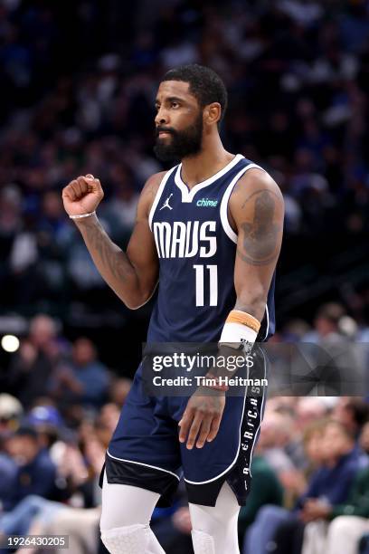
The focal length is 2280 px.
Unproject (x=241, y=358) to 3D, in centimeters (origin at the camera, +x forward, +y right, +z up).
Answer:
(905, 23, -32)

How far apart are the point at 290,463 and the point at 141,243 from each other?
23.2 feet

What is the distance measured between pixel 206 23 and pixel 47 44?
119 inches

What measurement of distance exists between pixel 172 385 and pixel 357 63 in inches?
816

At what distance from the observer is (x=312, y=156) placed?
28.0 metres

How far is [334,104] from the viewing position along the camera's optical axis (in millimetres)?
29016

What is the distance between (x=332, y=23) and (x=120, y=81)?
3184 millimetres

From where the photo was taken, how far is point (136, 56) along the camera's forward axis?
32.9 metres

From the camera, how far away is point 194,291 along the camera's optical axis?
31.3 feet

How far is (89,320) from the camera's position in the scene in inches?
1013

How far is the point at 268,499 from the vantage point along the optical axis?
52.4 ft

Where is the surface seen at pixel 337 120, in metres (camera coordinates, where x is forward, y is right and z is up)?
(28.67, 1.93, 1.96)

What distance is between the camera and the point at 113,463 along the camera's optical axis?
9578mm

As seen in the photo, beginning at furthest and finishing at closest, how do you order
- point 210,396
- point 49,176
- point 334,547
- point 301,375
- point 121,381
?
point 49,176 → point 121,381 → point 334,547 → point 301,375 → point 210,396

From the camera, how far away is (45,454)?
17.9m

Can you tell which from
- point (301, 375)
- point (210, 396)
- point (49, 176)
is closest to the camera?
point (210, 396)

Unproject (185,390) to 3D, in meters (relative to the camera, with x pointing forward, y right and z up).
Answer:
(9.37, 0.01, -0.47)

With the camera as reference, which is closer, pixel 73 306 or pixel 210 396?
pixel 210 396

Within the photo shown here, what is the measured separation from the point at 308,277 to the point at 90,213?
49.8 ft

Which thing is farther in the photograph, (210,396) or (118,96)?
(118,96)

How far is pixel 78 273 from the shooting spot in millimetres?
25344

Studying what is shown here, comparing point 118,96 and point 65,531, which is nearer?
point 65,531

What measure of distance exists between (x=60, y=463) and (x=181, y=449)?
848cm
